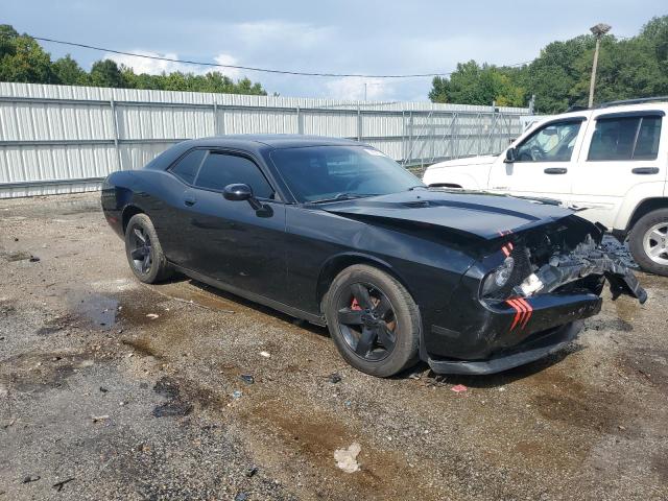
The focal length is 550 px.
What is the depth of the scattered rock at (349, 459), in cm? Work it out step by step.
Edges: (352, 442), (352, 473)
Actual span ≈ 15.8 cm
Apparent span = 473 - 442 = 31 px
Distance = focal length · actual span / apparent span = 550 · 15.8 / 31 = 280.3 cm
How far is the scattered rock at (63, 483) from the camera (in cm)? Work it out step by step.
Edges: (54, 488), (74, 477)
Actual span ≈ 10.8 cm
Apparent span = √((74 - 54)² + (488 - 477)²) = 23 px
Distance = focal length · actual span / apparent span = 550 · 10.8 / 23 = 258.3 cm
